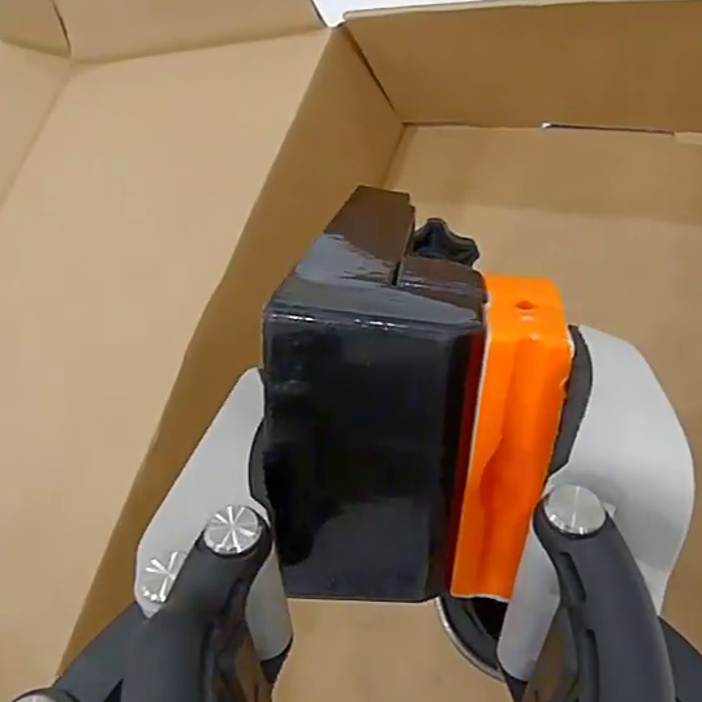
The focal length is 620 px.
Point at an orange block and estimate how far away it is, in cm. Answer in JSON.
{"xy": [530, 348], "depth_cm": 9.5}
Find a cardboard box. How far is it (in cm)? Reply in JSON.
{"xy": [4, 310], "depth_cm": 31.1}
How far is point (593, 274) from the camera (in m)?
0.242
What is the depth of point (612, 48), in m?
0.217
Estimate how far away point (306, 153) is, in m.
0.259
